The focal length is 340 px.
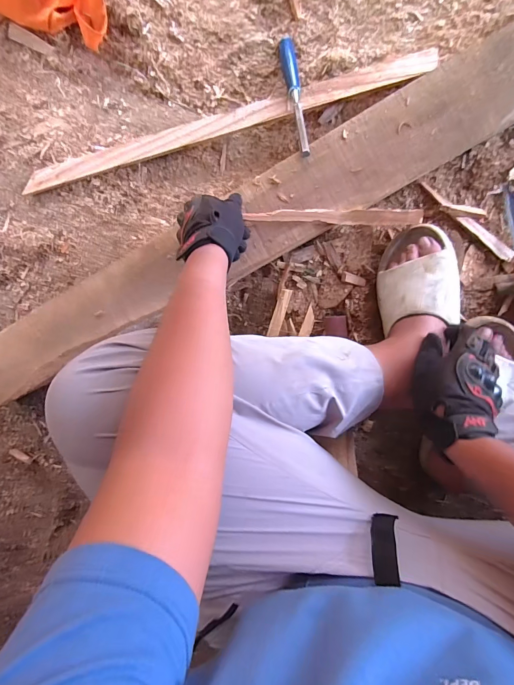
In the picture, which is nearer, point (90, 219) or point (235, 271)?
point (235, 271)

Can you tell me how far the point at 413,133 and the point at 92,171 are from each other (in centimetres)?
53.1

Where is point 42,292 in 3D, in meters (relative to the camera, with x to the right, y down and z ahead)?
(-0.408, -0.095, 0.648)

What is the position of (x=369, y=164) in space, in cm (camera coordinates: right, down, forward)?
(17.0, -26.8, 51.3)

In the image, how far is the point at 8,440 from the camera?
688 mm

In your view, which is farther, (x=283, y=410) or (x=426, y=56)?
(x=426, y=56)

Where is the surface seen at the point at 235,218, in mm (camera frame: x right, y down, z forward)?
(-27, -160, 441)

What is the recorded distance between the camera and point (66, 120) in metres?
0.613

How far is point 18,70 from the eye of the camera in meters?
0.607

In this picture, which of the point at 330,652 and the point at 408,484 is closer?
the point at 330,652

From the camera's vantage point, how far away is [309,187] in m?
0.528

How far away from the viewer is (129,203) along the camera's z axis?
0.619 m

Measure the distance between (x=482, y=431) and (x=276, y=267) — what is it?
383 millimetres

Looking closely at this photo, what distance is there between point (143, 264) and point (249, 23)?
0.441 meters

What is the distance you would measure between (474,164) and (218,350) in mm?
508

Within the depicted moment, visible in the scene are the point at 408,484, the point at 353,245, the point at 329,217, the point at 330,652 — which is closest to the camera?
the point at 330,652

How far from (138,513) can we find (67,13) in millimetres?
795

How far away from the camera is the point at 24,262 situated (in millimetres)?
637

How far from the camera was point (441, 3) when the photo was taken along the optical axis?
0.537 meters

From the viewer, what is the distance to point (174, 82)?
59.9cm

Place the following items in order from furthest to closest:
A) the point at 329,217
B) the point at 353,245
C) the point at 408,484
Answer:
the point at 408,484, the point at 353,245, the point at 329,217

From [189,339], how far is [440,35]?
631 millimetres

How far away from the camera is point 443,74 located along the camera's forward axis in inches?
19.14
